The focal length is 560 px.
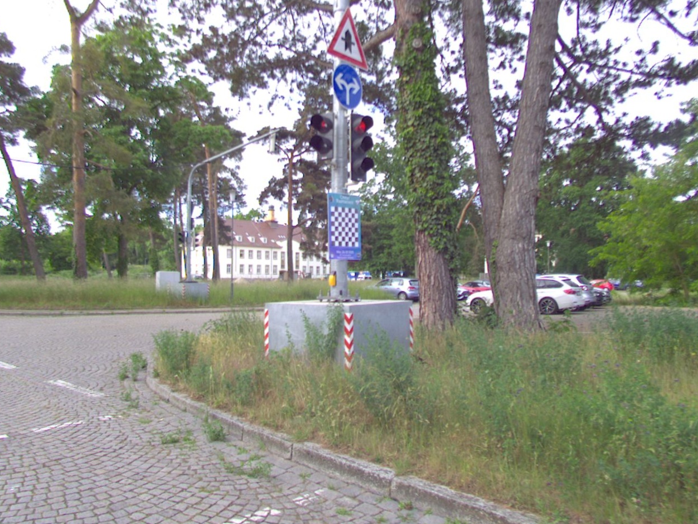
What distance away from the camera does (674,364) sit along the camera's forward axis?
6897 mm

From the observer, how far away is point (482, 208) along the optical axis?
10.5 meters

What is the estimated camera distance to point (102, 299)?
78.7ft

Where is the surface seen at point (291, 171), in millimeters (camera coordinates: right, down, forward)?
(-4247, -6457, 40504)

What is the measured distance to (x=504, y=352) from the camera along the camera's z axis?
6370 mm

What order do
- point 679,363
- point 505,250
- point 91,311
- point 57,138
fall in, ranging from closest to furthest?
point 679,363 < point 505,250 < point 91,311 < point 57,138

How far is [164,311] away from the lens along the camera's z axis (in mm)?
24259

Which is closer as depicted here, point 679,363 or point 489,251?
point 679,363

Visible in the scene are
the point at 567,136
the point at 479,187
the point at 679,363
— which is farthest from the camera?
the point at 567,136

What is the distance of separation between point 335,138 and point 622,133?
9.34m

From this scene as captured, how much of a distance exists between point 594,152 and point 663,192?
15097mm

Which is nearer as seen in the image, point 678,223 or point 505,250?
point 505,250

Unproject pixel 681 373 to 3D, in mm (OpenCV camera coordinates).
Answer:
(3801, 1237, 6649)

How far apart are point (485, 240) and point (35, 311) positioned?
2034 centimetres

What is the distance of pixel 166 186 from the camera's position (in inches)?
1411

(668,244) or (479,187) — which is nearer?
(479,187)

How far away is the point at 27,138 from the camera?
29243 mm

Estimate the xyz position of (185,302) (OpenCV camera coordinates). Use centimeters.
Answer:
(-743, 177, 2485)

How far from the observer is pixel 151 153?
3506 cm

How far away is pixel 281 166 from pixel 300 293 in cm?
1541

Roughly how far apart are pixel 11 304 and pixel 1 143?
11192 millimetres

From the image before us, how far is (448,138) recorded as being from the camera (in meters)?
9.86

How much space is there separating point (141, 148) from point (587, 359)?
113 feet
